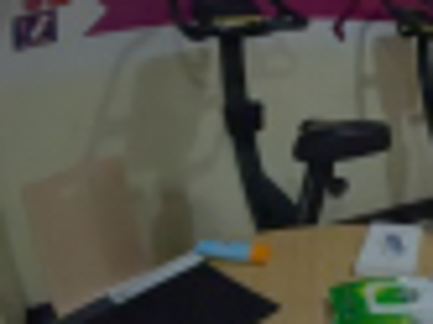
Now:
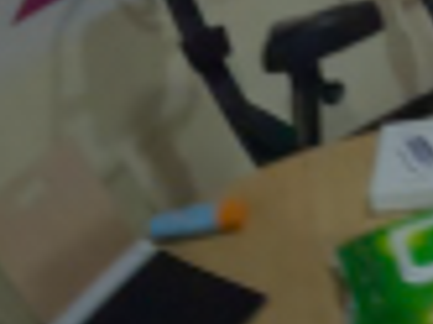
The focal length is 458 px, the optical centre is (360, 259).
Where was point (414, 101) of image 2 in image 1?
[398, 208]
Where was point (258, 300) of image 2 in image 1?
[274, 306]
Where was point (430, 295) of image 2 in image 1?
[380, 321]
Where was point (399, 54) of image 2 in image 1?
[396, 165]
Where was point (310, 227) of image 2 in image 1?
[312, 274]
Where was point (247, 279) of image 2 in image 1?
[267, 293]
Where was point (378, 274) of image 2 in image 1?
[353, 304]
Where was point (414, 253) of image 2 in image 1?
[377, 298]
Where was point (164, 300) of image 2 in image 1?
[207, 293]
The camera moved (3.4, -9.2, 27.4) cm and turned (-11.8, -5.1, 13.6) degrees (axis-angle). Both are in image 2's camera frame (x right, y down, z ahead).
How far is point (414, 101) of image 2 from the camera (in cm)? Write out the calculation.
In image 1: (398, 208)
Lens distortion: too large to triangulate
Depth by eye ≈ 258.6 cm
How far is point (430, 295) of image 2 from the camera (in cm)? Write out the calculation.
In image 1: (380, 321)
Lens distortion: small
With the camera's turn undone = (380, 321) rotated by (11.8, 5.1, -13.6) degrees = (424, 216)
Parallax in y = 216 - 295 = -79 px
Pixels from centre = 216 - 259 = -43 px
Depth = (focal length × move down - pixels from centre × move ahead) / parallax = (458 × (-9.2) - (-43) × 27.4) / (-79) = (-4213.6 - (-1178.2)) / (-79) = -3035.4 / (-79) = 38.4 cm
